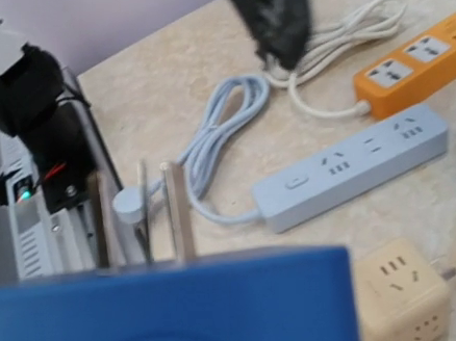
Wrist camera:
A point further along the ray from the beige cube adapter past the light blue power strip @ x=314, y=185 lies on which side of the light blue power strip, right or left? Answer: Left.
Project the centers of the beige cube adapter and the light blue power strip onto the image's horizontal axis. Which end of the resulting interval, left or right, comes from the beige cube adapter? Answer: Right.
